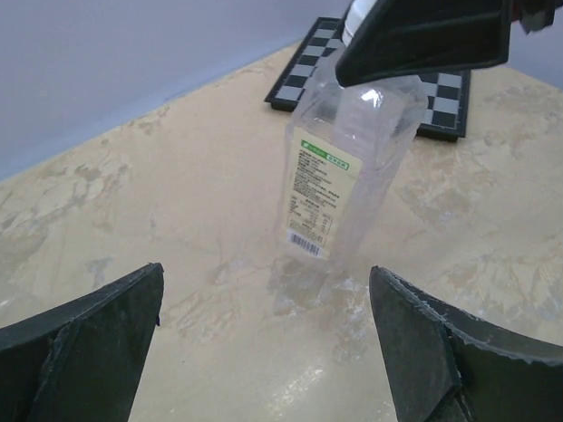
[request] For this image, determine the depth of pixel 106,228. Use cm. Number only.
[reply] 47.3
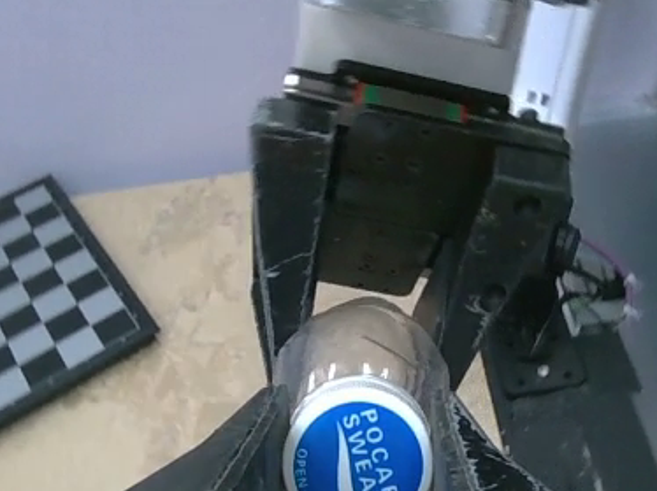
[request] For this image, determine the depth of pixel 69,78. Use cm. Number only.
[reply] 77.7
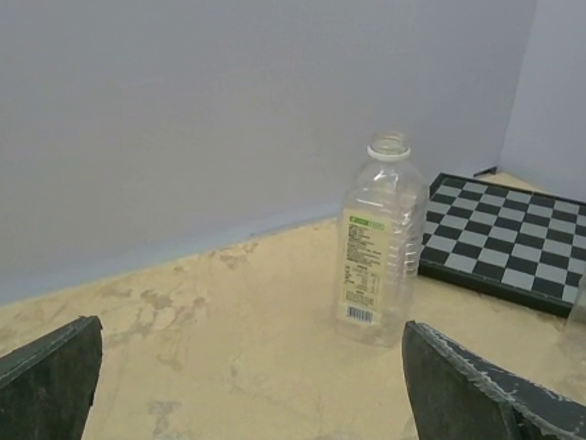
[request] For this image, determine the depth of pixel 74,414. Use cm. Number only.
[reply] 12.4
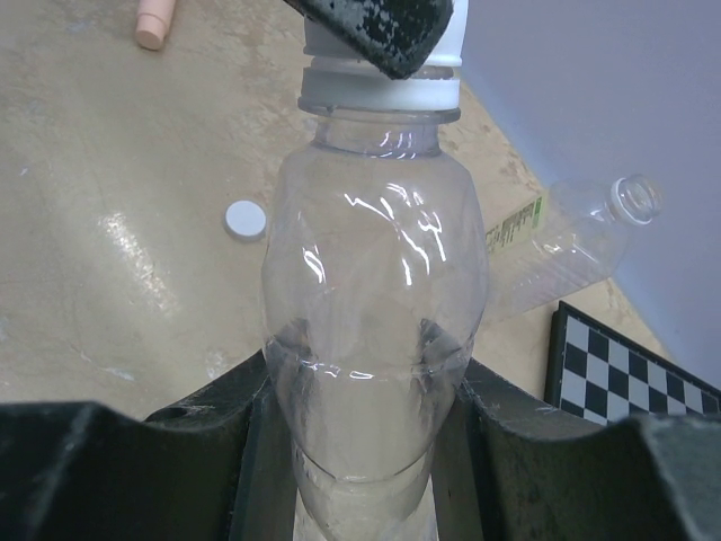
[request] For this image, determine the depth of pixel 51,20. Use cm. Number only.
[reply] 43.1
